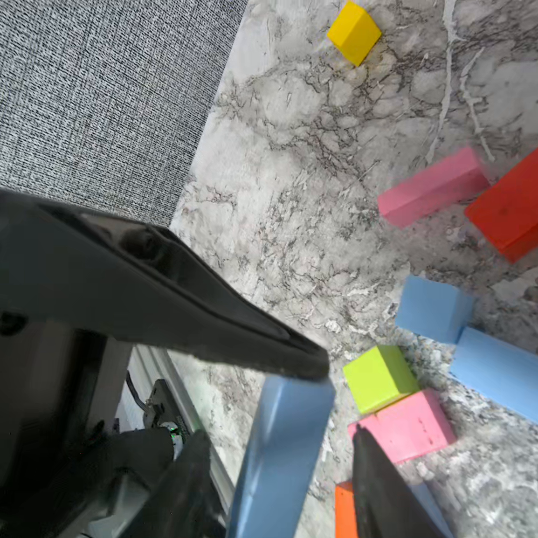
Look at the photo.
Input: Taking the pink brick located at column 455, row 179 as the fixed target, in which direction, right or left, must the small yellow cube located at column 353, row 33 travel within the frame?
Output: Right
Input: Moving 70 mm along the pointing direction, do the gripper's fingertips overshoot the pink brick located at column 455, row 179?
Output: Nope
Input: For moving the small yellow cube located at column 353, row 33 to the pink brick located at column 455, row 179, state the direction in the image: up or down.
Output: Down
